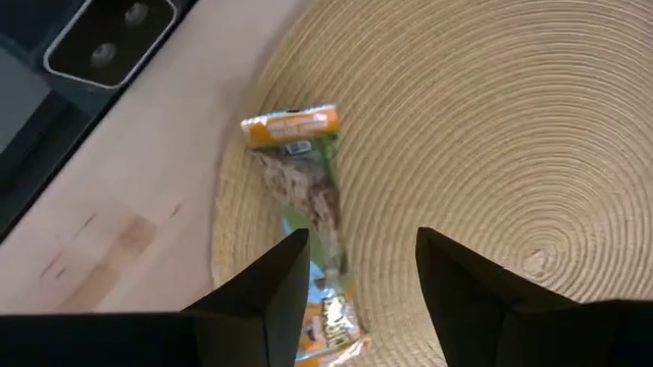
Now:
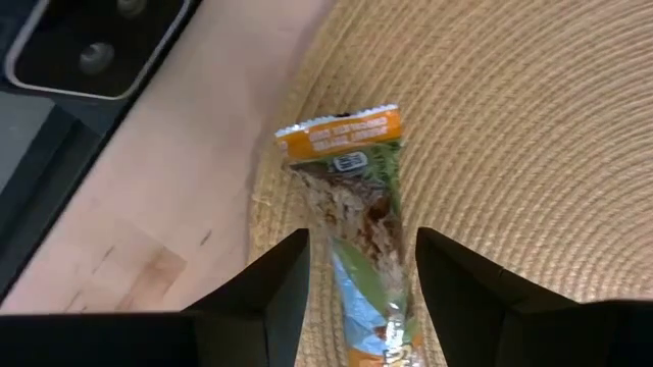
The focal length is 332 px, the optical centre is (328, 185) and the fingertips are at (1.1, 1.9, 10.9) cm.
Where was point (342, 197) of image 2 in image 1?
[291, 174]
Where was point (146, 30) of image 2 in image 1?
[144, 35]
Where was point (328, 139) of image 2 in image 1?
[282, 129]
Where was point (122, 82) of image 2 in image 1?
[118, 75]
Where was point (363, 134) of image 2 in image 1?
[309, 126]
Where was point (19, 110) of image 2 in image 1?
[20, 92]
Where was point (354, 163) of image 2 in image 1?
[301, 148]
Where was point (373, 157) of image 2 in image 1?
[316, 144]
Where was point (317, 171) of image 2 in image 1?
[273, 153]
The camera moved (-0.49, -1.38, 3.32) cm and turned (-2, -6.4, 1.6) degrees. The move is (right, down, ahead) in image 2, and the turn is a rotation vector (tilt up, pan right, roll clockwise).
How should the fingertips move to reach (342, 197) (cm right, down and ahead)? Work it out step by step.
Match in image 1: (291, 174)
Lens distortion: small
Corrected for the turn = (291, 174) rotated by (2, 6.4, -1.6) degrees = (328, 163)
Shift in y = 163 − 197 = -34 px
Pixels from centre = 163 − 185 = -22 px
Depth = (focal length × move down − pixels from centre × move ahead) ÷ shift = (332 × (-1.38) − (-22) × 3.32) ÷ (-34) = (-458.16 − (-73.04)) ÷ (-34) = -385.12 ÷ (-34) = 11.3 cm
Right of the camera = (x − centre x) × depth ÷ focal length = (342 − 328) × 11.3 ÷ 332 = 0.5 cm
Down from the camera = (y − centre y) × depth ÷ focal length = (197 − 185) × 11.3 ÷ 332 = 0.4 cm
From the fingertips = (right, down, depth) − fingertips = (0.5, 0.4, 11.3) − (1.1, 1.9, 10.9) = (-0.6, -1.5, 0.4) cm
Would the fingertips close on that exact spot? maybe
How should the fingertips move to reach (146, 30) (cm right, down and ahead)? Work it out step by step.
Match in image 1: (144, 35)
Lens distortion: small
Corrected for the turn = (144, 35) rotated by (2, 6.4, -1.6) degrees = (183, 34)
Shift in x = 183 − 146 = 37 px
Pixels from centre = 183 − 328 = -145 px
Depth = (focal length × move right − pixels from centre × move ahead) ÷ shift = (332 × (-0.49) − (-145) × 3.32) ÷ 37 = (-162.68 − (-481.4)) ÷ 37 = 318.72 ÷ 37 = 8.6 cm
Right of the camera = (x − centre x) × depth ÷ focal length = (146 − 328) × 8.6 ÷ 332 = -4.7 cm
Down from the camera = (y − centre y) × depth ÷ focal length = (30 − 185) × 8.6 ÷ 332 = -4.0 cm
From the fingertips = (right, down, depth) − fingertips = (-4.7, -4.0, 8.6) − (1.1, 1.9, 10.9) = (-5.8, -5.9, -2.3) cm
Would the fingertips close on that exact spot? no
